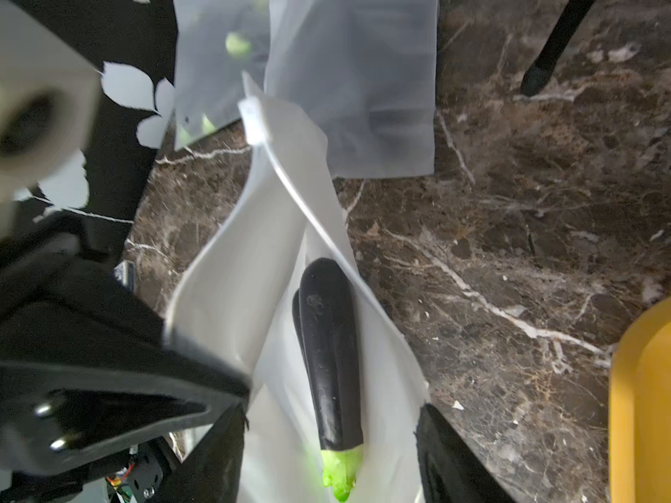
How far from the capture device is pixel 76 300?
92 millimetres

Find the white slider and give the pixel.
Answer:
(252, 120)

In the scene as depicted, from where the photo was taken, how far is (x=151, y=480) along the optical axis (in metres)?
0.374

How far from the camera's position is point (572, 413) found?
195mm

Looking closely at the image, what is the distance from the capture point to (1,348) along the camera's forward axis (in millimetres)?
74

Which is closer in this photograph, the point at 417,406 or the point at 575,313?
the point at 417,406

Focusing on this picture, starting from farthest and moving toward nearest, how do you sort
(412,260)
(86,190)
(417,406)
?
(86,190)
(412,260)
(417,406)

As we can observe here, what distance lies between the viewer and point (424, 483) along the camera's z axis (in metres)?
0.085

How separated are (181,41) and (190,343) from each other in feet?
1.688

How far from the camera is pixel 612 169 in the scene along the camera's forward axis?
0.211 m

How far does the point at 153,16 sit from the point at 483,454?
0.795 m

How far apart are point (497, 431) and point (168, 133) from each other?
656 mm

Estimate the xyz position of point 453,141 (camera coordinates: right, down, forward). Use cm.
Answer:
(11.0, -9.6, 27.2)

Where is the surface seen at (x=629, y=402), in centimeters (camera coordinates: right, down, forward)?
(13.7, 6.6, 13.5)

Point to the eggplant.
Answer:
(330, 348)

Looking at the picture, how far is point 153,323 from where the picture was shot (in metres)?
0.102

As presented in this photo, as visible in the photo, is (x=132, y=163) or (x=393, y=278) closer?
(x=393, y=278)

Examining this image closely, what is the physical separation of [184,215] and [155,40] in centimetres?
35.5

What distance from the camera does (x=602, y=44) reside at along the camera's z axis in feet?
0.755
